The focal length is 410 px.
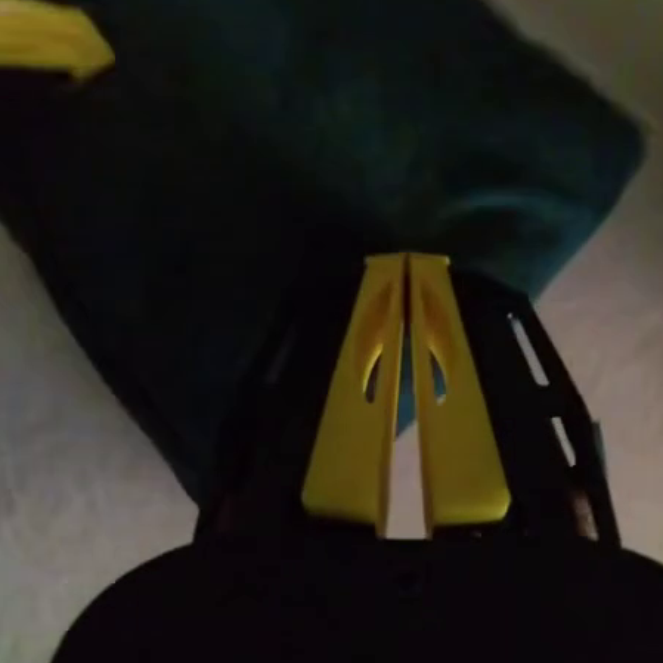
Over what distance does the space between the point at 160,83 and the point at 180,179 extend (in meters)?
0.06

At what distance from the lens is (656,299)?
0.752 feet

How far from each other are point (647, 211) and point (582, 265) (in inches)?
3.01

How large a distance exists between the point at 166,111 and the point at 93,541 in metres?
0.24

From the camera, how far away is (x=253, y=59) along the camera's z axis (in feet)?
0.62

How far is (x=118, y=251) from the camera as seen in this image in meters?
0.19

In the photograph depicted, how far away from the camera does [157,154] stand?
0.19 meters

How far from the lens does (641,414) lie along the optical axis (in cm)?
23.0

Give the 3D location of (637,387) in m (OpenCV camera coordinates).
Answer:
(0.201, 0.045, 0.229)

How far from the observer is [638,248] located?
0.750ft

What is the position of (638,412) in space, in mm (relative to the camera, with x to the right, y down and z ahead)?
(203, 63, 230)

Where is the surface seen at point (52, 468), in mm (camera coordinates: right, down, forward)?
(-159, 81, 207)

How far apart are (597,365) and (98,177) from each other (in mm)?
309

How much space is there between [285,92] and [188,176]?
6.5cm

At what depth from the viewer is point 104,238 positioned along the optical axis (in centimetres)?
19.1

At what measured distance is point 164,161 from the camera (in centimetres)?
19.1

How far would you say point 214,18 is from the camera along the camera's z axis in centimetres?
18.7

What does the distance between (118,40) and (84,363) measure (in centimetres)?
17.8
